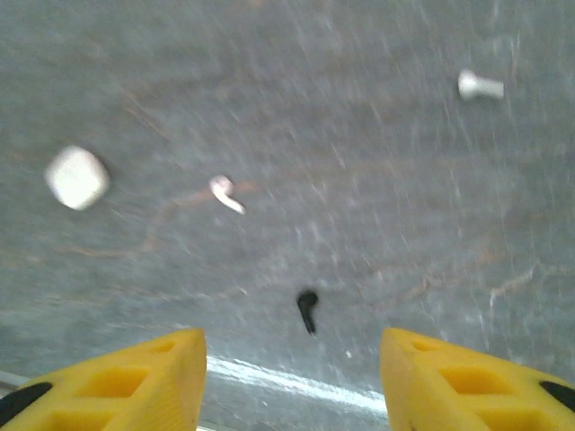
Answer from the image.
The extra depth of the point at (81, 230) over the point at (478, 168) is five centimetres.
